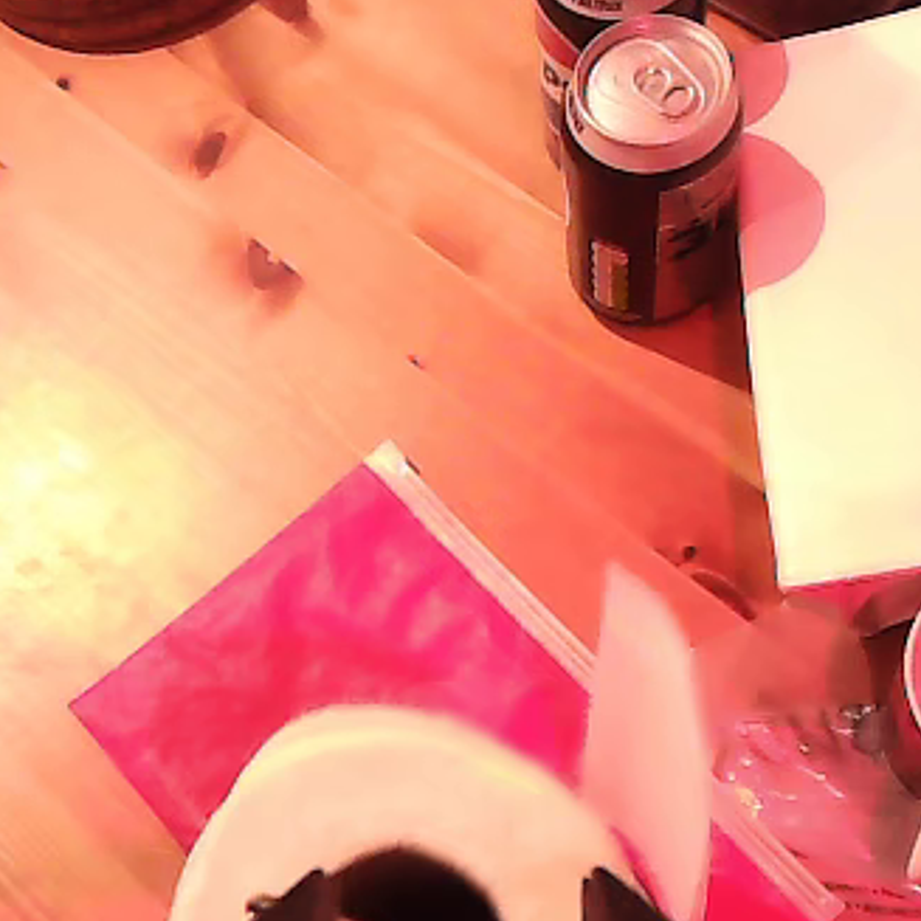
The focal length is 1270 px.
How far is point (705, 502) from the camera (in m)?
0.514
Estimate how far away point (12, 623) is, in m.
0.538
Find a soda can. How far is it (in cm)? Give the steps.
Pixel: (654, 94)
Opposite edges: (652, 18), (652, 319)
Size in pixels = 319 − 18 = 301 px
Actual size ≈ 11.3 cm
Distance from the camera = focal length × actual size / size in pixels = 1270 × 11.3 / 301 = 47.7 cm
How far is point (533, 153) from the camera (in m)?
0.574
